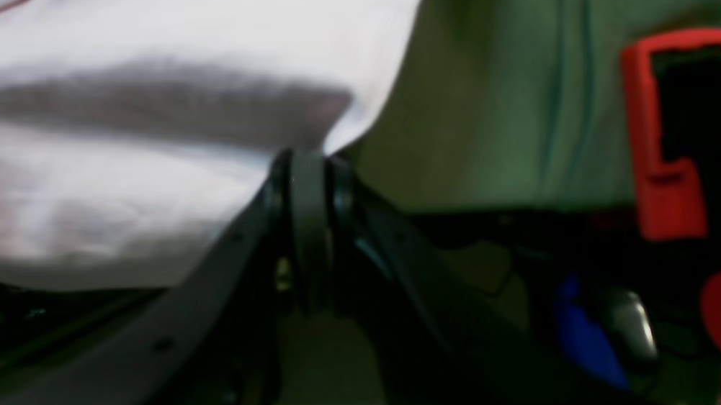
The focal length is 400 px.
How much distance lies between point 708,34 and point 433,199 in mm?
86

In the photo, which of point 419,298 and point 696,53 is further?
point 696,53

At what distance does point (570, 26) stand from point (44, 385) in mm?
146

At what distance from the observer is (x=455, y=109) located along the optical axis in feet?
0.40

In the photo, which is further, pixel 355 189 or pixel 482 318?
pixel 355 189

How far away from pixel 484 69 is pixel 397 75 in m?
0.03

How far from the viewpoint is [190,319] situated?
0.06 m

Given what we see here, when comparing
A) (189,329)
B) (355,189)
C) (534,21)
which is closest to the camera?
(189,329)

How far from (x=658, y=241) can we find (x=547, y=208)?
0.03 m

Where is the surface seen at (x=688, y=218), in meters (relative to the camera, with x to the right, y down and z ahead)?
(0.089, 0.004, 0.116)

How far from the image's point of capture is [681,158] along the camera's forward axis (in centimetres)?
11.5

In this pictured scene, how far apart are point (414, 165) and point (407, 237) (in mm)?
42

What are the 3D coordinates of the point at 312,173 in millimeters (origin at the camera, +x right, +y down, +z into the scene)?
(-12, -7, 96)

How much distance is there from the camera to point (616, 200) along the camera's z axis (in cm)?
12.5

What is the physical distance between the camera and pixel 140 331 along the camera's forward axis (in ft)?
0.19

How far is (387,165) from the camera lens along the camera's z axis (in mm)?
122

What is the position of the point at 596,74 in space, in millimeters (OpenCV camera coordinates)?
(68, -37, 122)

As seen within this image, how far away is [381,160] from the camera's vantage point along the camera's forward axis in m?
0.12

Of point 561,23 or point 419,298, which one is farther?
point 561,23

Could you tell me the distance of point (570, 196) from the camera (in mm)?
125

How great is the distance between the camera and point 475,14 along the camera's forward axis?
0.395ft

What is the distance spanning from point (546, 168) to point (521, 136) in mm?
12

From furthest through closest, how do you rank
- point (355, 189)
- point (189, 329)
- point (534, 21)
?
point (534, 21) → point (355, 189) → point (189, 329)
